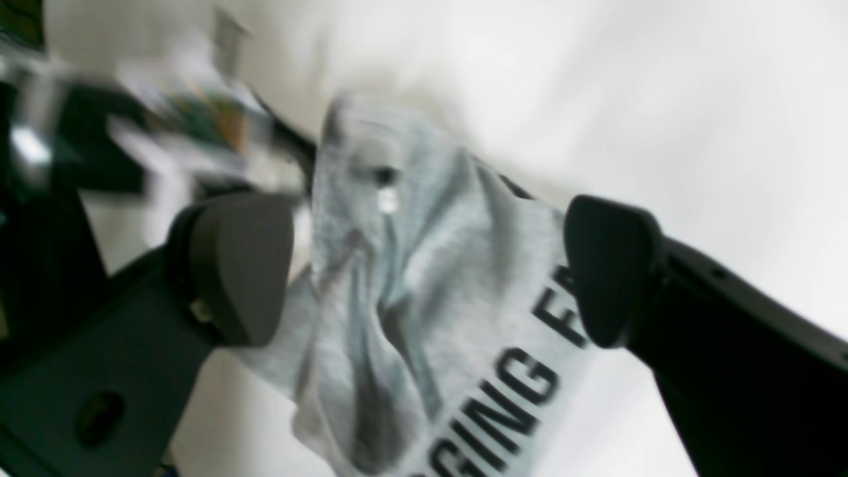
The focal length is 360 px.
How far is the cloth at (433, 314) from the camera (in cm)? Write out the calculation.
Physical span ≈ 19.6 cm
Edge pixels: (311, 268), (582, 371)
Span in the image = √((582 - 311)² + (371 - 268)²) = 290 px
Distance from the camera = focal length · physical span / span in the image = 360 · 19.6 / 290 = 24.3 cm
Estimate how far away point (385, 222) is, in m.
0.252
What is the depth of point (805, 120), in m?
0.243
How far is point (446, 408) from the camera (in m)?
0.242
